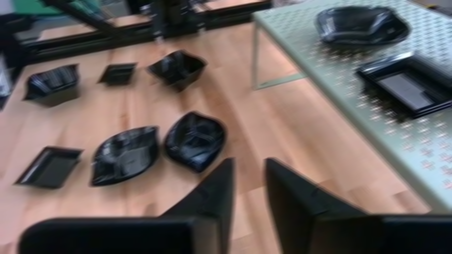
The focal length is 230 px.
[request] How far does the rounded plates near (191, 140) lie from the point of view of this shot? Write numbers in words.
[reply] thirty-three centimetres
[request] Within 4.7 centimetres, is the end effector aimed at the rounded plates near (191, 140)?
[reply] no
